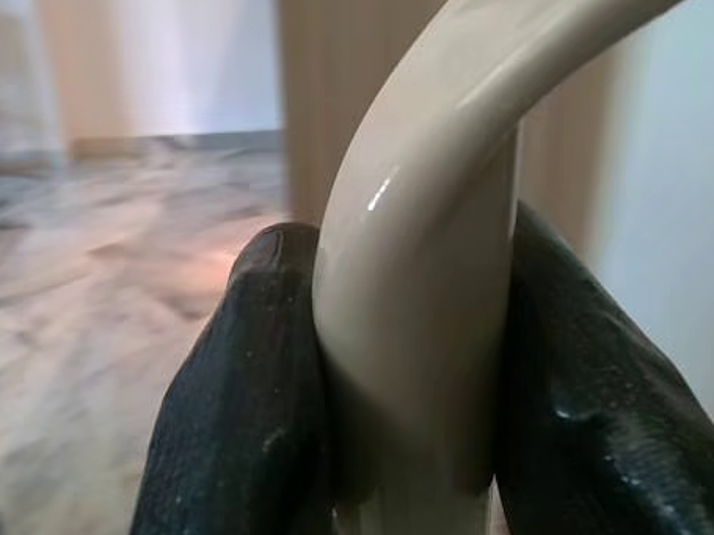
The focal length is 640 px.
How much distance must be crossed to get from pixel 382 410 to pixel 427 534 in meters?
0.020

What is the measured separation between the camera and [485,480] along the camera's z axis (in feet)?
0.246

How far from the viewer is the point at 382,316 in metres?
0.062

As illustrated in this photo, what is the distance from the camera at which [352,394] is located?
0.067 meters

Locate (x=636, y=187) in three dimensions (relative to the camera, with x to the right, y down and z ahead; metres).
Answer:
(0.362, -0.105, 0.835)

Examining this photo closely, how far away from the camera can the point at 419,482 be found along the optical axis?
7.0 centimetres

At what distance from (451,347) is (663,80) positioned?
0.832m

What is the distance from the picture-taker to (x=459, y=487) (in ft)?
0.235

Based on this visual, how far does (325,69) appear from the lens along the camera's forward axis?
2.716ft

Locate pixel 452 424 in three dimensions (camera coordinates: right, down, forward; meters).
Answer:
(0.010, 0.016, 0.067)

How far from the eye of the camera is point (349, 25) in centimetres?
80.5

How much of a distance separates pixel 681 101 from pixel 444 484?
795 millimetres

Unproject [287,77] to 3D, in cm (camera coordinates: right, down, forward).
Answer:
(-9.2, -25.3, 83.0)

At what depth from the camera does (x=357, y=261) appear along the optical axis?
0.061 meters

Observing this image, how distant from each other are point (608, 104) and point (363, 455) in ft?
2.941

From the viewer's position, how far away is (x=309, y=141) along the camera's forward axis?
870mm
